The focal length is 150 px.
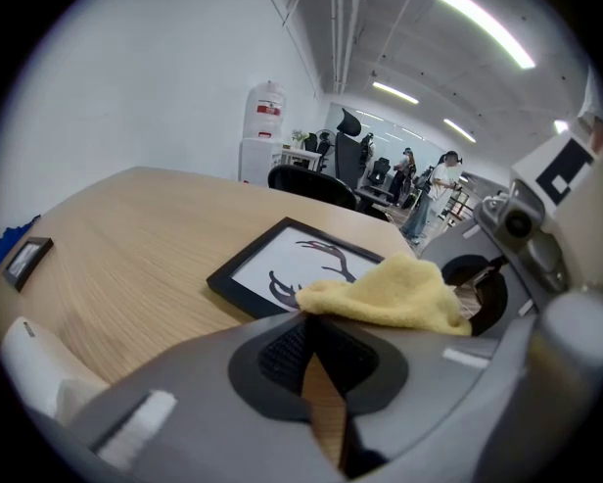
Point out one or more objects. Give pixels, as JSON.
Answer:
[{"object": "water dispenser", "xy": [266, 133]}]

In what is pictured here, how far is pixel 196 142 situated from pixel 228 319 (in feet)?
3.310

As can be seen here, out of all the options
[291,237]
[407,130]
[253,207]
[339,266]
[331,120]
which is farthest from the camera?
[331,120]

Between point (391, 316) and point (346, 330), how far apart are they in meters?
0.029

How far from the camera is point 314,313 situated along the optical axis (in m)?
0.103

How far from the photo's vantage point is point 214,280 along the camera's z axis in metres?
0.123

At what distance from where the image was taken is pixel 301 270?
0.521 feet

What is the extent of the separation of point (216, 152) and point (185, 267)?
107.0cm

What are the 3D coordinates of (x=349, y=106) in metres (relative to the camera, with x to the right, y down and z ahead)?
(1.301, -3.726, 3.063)

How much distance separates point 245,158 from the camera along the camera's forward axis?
3.665 ft

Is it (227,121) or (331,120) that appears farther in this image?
(331,120)

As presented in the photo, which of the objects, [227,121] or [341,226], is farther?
[227,121]

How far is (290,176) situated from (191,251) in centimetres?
52.2

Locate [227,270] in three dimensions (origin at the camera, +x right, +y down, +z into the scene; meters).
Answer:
(-0.073, 0.029, 0.136)

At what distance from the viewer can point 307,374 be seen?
0.087m

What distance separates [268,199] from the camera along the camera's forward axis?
12.16 inches

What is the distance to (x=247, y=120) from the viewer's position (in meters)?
0.959

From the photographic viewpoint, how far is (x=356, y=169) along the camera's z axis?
1.136 m
